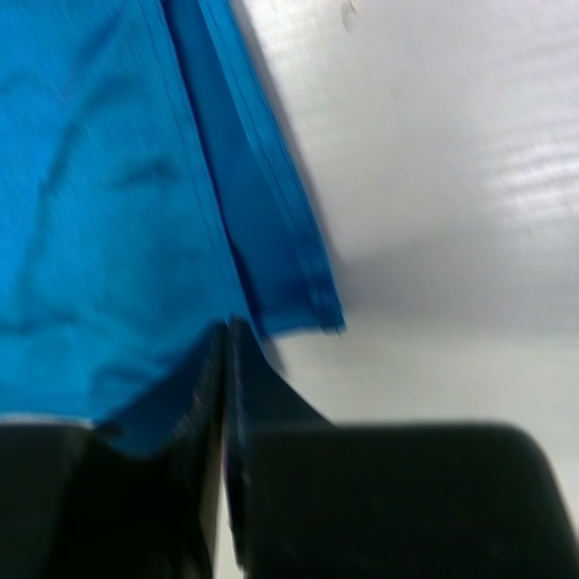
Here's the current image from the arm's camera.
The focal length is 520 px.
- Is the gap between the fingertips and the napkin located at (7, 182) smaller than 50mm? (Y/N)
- N.
